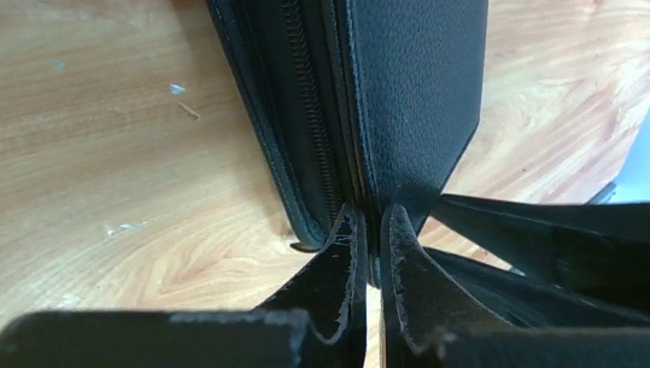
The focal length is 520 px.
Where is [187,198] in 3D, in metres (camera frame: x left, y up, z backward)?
(0.039, -0.004, -0.156)

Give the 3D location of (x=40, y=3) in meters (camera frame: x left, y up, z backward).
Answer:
(0.055, 0.035, -0.105)

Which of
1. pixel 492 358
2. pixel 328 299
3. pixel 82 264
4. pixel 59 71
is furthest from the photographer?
pixel 82 264

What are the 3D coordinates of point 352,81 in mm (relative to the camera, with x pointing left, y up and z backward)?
(-7, 23, -118)

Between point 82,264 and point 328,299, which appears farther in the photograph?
point 82,264

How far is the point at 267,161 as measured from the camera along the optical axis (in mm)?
162

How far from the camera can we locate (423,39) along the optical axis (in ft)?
0.466

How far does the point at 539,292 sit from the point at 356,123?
88 millimetres

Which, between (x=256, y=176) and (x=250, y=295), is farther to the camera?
(x=250, y=295)

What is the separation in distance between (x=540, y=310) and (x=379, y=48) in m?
0.098

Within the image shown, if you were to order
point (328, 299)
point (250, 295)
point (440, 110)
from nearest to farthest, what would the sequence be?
point (328, 299) → point (440, 110) → point (250, 295)

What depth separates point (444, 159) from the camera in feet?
0.603

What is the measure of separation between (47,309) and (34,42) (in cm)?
7.0

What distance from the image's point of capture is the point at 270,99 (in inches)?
5.58

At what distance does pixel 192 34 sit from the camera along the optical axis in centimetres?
13.0

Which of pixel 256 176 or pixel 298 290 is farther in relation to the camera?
pixel 256 176

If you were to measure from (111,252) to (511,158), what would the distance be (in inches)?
10.41

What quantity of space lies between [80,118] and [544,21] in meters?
0.241

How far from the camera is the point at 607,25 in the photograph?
349 mm

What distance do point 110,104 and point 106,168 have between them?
1.7 centimetres

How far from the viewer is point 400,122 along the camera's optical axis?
0.143 meters

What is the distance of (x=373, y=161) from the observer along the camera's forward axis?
0.442 feet

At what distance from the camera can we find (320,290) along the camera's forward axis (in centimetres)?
8.6
